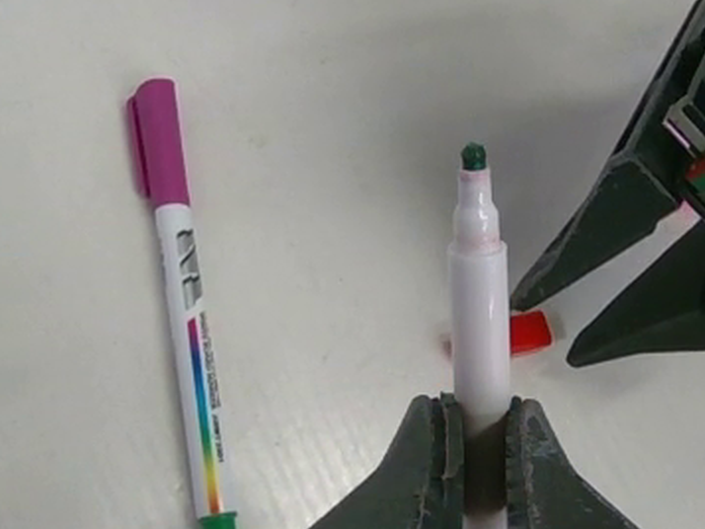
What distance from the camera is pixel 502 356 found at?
130mm

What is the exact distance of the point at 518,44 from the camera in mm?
338

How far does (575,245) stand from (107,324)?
0.135 metres

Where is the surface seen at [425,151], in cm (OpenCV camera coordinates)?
(2.7, -4.0, 30.8)

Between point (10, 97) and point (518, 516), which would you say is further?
point (10, 97)

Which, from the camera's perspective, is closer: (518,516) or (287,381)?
(518,516)

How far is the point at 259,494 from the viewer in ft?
0.826

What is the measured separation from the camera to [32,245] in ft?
0.851

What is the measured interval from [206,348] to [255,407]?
0.076ft

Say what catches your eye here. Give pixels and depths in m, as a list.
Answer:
- red cap (528, 332): 0.284 m
- white pen (478, 295): 0.126 m
- magenta cap (160, 147): 0.271 m

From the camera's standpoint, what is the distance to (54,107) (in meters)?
0.276

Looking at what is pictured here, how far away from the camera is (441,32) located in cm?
32.8

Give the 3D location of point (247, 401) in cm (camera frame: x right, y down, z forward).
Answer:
(-3.0, 4.1, 26.0)

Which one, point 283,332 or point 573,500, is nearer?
point 573,500

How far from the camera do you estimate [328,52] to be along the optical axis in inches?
12.21

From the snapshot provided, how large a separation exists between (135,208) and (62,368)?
52 mm

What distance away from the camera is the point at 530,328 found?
0.285 meters

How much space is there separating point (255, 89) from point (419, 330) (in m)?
0.096
